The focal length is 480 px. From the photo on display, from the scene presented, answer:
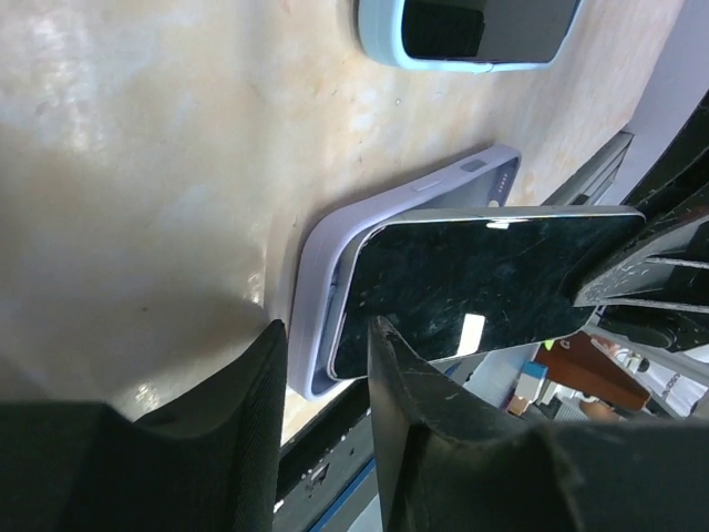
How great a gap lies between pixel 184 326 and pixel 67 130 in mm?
57

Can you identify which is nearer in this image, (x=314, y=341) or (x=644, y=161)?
(x=314, y=341)

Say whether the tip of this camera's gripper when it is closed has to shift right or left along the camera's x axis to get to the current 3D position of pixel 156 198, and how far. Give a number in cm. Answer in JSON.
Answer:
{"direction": "left", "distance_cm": 3.2}

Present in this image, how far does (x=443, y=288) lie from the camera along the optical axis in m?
0.18

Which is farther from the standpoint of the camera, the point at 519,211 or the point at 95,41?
the point at 519,211

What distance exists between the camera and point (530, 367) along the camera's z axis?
0.83m

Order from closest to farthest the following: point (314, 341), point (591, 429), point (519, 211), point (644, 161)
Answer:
point (591, 429), point (314, 341), point (519, 211), point (644, 161)

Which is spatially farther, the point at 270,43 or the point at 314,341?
the point at 314,341

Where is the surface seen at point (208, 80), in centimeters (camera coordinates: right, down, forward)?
(-2.9, -3.6, 9.2)

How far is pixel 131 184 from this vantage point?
0.09 metres

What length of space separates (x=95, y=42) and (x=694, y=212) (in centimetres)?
23.0

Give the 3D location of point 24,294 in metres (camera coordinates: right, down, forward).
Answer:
(-0.058, 0.005, 0.080)

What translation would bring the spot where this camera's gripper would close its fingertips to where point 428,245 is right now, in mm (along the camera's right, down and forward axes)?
(33, -26, 16)

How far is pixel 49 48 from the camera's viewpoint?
0.221 ft

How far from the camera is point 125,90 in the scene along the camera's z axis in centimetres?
8.0

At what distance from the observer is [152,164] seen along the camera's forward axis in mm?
90

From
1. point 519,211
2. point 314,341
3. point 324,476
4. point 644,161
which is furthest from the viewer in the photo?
point 644,161

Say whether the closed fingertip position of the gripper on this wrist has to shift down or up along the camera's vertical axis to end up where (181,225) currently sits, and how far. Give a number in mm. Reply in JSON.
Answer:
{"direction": "up", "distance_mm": 28}

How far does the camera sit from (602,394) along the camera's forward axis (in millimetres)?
956

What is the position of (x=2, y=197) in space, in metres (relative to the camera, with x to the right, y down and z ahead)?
(-0.055, -0.011, 0.071)

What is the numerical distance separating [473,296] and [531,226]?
0.114ft

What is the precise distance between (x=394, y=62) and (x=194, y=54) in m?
0.05

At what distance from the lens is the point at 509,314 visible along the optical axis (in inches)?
8.35

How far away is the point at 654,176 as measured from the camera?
8.94 inches

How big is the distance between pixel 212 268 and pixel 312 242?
35 millimetres

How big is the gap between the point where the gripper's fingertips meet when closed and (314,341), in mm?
11

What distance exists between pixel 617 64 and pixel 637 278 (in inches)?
10.20
